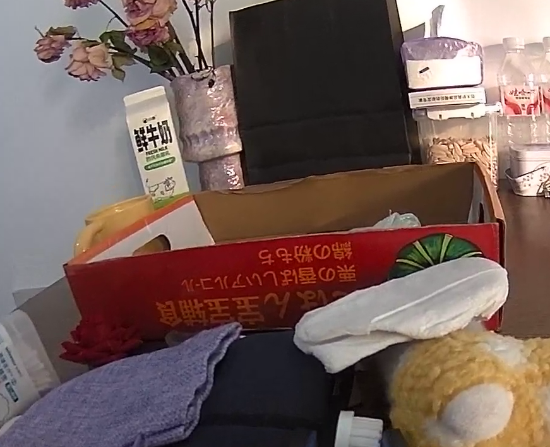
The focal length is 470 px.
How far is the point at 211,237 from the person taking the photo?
0.564 m

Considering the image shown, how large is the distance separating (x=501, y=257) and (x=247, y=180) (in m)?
0.570

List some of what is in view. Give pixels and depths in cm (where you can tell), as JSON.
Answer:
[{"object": "red flower", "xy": [101, 341], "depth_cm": 30.9}, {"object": "white ribbed cap", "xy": [357, 439]}, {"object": "purple pouch", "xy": [126, 405], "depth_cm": 22.2}, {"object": "dark navy case", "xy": [271, 379], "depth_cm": 19.6}, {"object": "yellow plush toy", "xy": [518, 398], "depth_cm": 12.4}, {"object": "white cloth", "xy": [403, 309], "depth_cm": 17.6}]

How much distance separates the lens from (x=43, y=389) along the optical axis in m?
0.286

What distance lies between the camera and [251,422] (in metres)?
0.176

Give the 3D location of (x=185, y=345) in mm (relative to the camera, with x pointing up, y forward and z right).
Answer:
(-65, 251, -50)

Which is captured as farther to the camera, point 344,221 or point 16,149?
point 16,149

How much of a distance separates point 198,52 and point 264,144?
0.185 meters

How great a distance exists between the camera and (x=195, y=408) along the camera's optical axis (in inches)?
7.31

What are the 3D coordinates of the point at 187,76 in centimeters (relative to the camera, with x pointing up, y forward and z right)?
(23.9, 72.3, -14.4)

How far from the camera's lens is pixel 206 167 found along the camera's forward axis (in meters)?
0.776

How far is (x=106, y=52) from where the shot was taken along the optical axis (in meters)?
0.693

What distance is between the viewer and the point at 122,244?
1.406ft

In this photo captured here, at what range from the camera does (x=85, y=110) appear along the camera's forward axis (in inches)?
39.11

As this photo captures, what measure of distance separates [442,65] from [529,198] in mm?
206

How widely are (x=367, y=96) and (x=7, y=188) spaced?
1041 millimetres

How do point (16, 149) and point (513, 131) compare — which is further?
point (16, 149)
